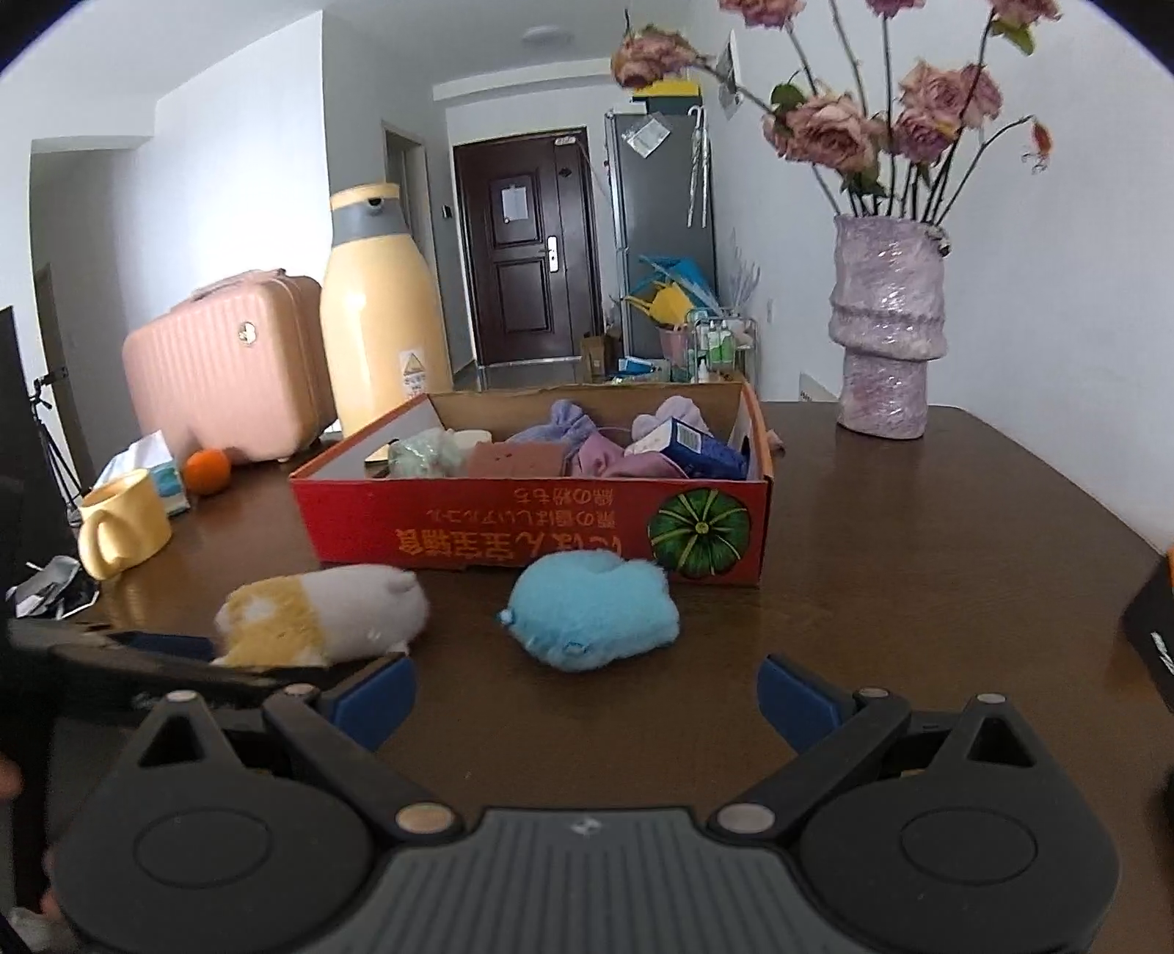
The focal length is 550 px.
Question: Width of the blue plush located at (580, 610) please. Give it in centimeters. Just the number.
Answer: 8.6

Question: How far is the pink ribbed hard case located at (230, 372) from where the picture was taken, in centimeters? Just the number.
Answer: 55.3

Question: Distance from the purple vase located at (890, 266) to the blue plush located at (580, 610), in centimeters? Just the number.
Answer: 46.4

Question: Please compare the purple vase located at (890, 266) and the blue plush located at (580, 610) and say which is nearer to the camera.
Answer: blue plush

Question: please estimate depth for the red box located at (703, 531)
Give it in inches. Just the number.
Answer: 12.1

